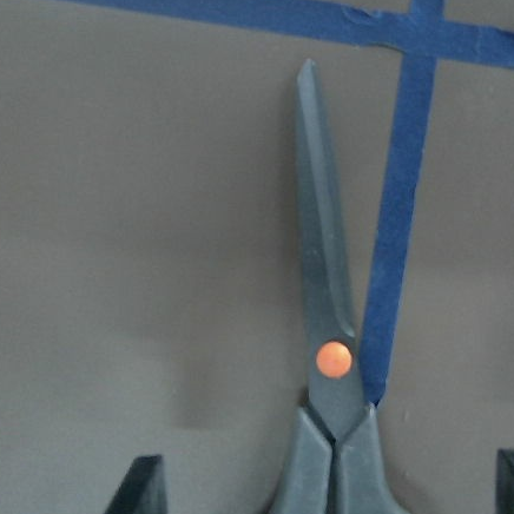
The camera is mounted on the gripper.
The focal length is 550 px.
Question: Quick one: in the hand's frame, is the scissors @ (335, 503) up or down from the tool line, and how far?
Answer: The scissors @ (335, 503) is 1.1 centimetres down.

